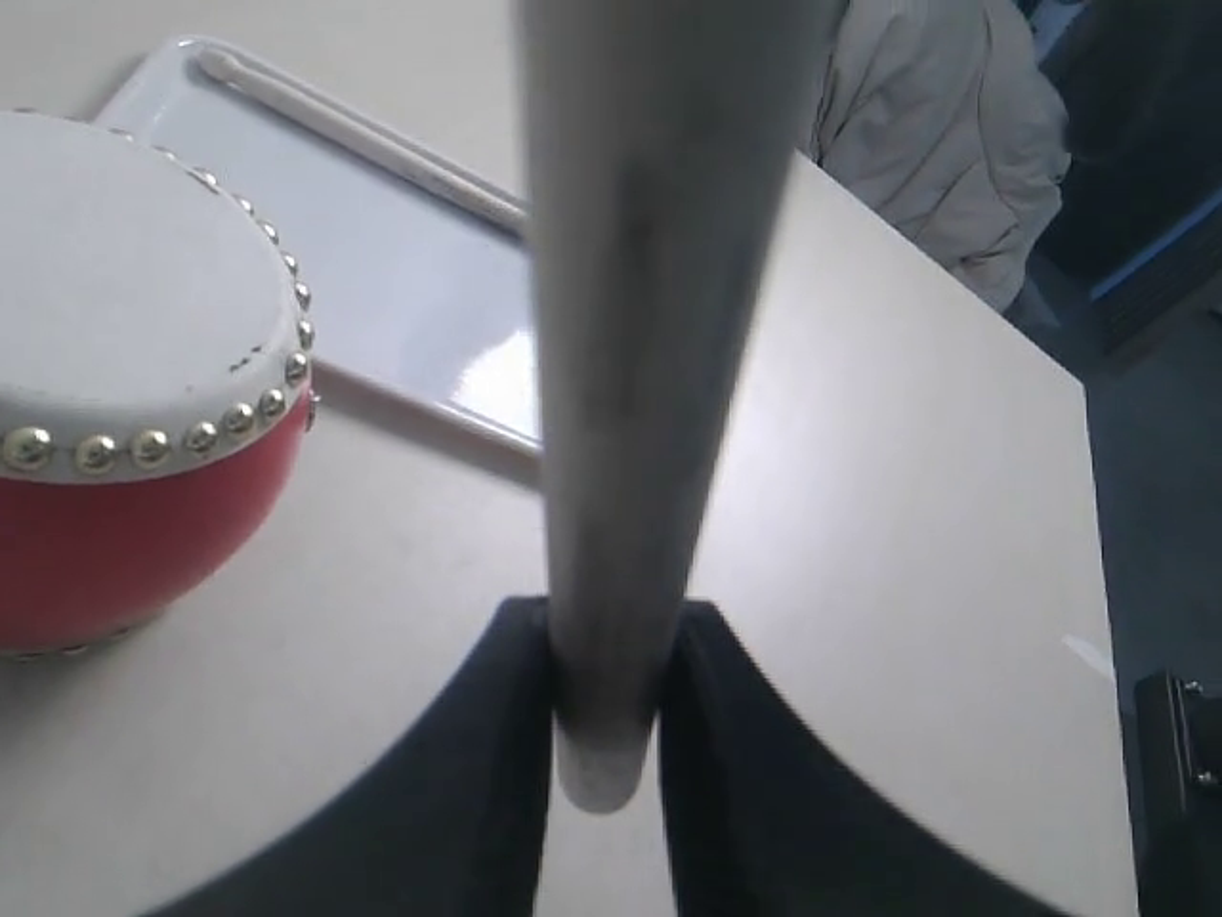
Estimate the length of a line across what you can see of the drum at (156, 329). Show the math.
Actual span ~ 13.3 cm
Edge pixels: (156, 149), (156, 614)
Span in the image = 614 - 149 = 465 px
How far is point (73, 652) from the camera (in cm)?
27.9
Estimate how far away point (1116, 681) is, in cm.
59.9
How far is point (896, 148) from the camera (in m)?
1.594
